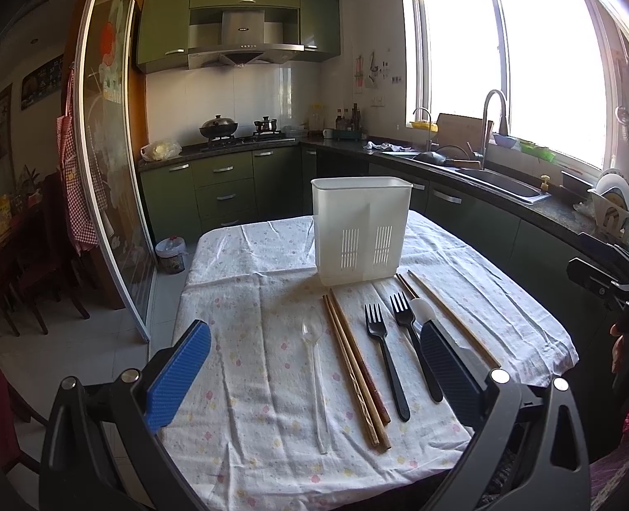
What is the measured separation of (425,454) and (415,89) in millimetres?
1972

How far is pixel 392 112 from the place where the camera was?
162.9 cm

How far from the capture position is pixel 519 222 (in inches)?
22.70

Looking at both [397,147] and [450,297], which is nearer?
[450,297]

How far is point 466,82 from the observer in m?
1.089

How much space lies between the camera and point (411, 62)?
1314 millimetres

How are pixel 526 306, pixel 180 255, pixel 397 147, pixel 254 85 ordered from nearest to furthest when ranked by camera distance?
pixel 526 306 → pixel 397 147 → pixel 180 255 → pixel 254 85

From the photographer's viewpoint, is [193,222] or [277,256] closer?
[277,256]

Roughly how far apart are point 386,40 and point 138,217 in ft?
7.288

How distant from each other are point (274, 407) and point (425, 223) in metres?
0.567

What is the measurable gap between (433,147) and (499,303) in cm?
124.3

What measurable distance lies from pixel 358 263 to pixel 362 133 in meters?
1.939

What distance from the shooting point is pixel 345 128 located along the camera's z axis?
1.918m

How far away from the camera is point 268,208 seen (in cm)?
205.1

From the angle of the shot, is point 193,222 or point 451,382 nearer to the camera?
point 451,382

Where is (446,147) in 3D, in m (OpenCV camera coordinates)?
(0.741, -0.606, 1.200)

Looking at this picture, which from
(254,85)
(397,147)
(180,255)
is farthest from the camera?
(254,85)

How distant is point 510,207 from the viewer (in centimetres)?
59.0

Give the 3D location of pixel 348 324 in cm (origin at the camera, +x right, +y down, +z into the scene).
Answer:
(4.5, 9.1, 32.8)

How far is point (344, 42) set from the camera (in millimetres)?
1704

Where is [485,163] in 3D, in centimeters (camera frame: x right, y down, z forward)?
(91.4, -49.0, 106.5)

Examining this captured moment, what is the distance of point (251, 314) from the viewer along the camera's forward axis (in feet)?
1.124

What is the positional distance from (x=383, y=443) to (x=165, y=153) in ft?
6.548
